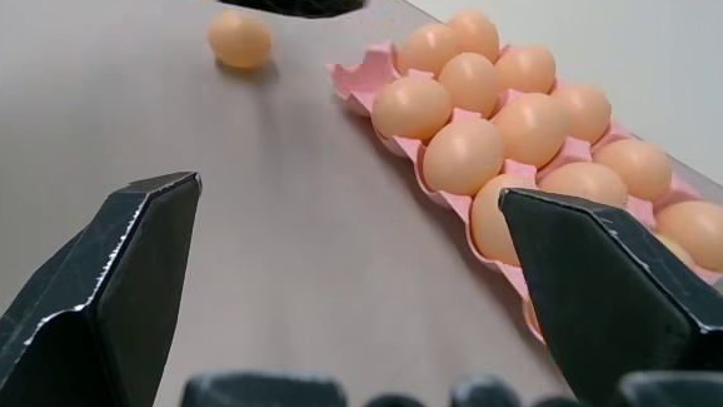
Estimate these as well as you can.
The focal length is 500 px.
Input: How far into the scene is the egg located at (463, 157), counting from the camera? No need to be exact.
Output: It's roughly 26 cm from the lens.
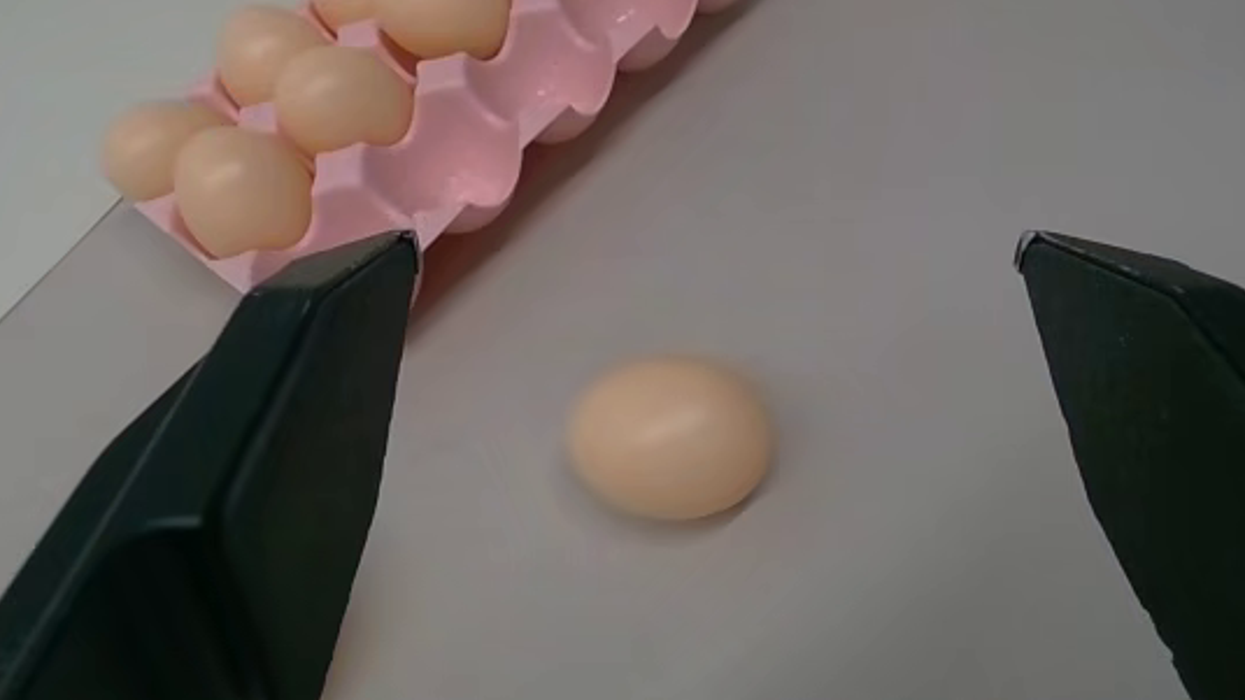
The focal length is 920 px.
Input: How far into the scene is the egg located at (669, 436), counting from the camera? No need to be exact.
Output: It's roughly 21 cm from the lens.
